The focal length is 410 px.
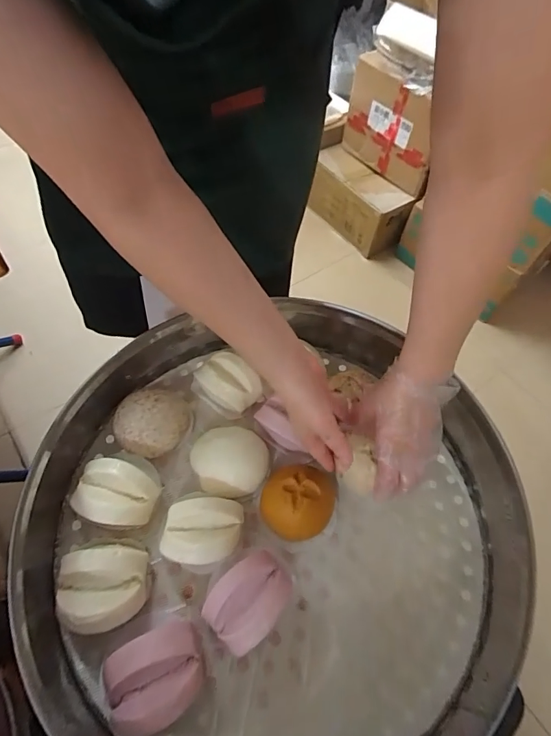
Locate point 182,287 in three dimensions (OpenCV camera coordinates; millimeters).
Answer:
(-76, -66, 337)

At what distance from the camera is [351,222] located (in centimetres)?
141.8

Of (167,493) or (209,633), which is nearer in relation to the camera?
(209,633)

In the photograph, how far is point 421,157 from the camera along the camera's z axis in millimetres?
1235

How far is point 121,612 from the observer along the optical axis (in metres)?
0.401

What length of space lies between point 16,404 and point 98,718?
0.896 m

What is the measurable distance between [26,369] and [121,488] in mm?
862

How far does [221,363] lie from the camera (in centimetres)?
53.8

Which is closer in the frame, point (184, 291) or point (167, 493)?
point (184, 291)

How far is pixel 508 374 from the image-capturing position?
1.350 m

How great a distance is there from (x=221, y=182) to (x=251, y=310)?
0.856 feet

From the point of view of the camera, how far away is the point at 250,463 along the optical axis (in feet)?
1.581

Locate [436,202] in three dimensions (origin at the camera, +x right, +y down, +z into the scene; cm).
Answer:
(13.2, -13.6, 33.8)

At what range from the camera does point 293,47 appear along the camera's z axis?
43.0cm

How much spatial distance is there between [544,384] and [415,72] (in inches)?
40.00

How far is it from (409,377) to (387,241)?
1.123m

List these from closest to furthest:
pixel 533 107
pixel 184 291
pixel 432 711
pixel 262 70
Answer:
pixel 533 107
pixel 184 291
pixel 432 711
pixel 262 70

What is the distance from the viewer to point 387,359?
24.61 inches

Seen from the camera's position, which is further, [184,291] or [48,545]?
[48,545]

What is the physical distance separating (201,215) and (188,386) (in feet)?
0.926

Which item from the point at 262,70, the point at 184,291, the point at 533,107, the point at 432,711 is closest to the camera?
the point at 533,107

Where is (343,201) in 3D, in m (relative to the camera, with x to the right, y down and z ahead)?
(0.233, -0.573, 1.417)

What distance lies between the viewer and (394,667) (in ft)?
1.362
